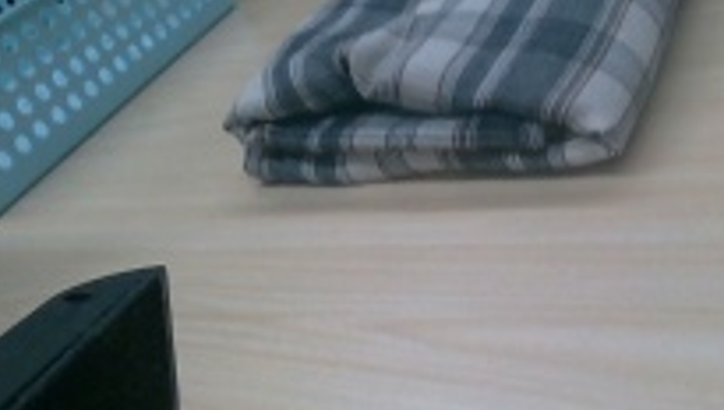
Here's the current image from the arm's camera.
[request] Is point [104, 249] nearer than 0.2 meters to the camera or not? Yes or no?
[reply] No.
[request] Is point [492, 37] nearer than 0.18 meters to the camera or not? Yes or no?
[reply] No.
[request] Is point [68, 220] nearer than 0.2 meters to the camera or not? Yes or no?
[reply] No.
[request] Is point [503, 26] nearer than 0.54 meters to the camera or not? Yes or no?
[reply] Yes.
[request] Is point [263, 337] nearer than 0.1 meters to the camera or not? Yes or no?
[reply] No.
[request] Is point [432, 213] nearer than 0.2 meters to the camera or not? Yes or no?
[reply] No.
